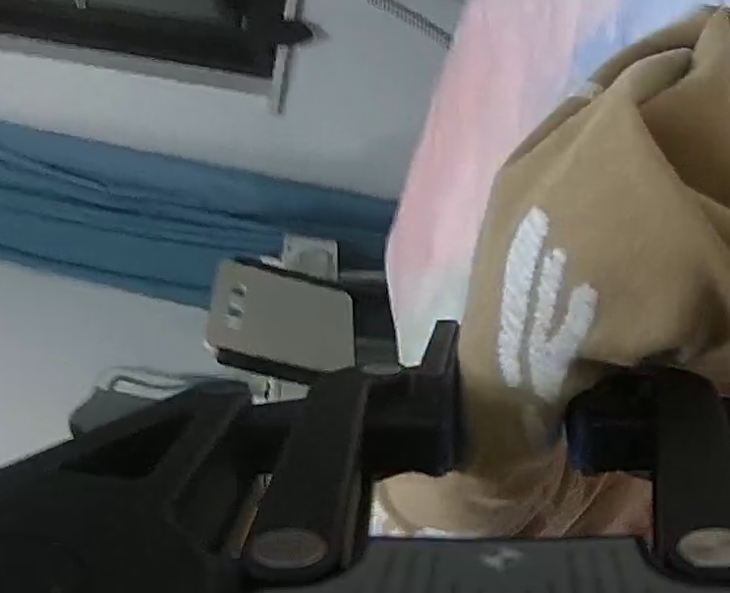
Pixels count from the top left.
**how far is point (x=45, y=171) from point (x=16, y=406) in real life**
Approximately 69.9 cm.

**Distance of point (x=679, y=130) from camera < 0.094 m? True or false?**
false

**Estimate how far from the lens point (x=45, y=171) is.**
206.0 cm from the camera.

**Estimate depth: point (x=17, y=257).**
It's roughly 225.1 cm from the lens.

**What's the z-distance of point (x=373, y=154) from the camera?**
212.8 cm from the camera.

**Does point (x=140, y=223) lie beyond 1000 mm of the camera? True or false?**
true

